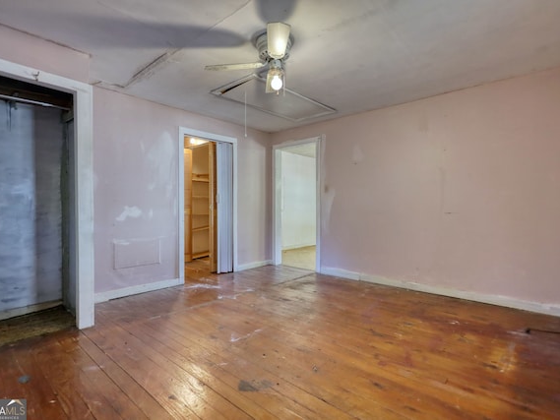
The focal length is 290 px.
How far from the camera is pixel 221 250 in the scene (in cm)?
476

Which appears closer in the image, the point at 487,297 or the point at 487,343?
the point at 487,343

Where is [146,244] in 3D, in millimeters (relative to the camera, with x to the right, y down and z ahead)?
(-1763, 453, 3760)

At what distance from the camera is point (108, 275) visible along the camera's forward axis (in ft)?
11.3

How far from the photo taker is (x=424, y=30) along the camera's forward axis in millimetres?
2215

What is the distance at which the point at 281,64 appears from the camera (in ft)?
7.90

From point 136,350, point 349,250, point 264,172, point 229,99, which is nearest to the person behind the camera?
point 136,350

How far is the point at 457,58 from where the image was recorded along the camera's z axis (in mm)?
2668

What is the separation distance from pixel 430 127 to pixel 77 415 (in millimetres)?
4289

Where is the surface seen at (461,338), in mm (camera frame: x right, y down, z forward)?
(1536, 1094, 2440)

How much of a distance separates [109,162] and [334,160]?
3163 mm

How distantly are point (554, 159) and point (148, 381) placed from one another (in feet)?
13.5

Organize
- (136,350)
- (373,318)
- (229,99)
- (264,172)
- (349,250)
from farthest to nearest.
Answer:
(264,172), (349,250), (229,99), (373,318), (136,350)

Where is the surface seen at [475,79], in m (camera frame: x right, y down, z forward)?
(2.13, -1.43, 3.14)

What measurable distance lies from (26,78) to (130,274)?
231 cm

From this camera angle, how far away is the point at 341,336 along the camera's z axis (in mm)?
2464

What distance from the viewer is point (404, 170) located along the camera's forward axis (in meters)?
3.92

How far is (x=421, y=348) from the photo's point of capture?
2.27 m

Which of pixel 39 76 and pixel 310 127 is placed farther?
pixel 310 127

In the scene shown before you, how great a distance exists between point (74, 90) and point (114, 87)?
0.91 metres

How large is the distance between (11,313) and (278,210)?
3.83 meters

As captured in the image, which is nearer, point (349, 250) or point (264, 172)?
point (349, 250)

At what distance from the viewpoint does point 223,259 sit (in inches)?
188
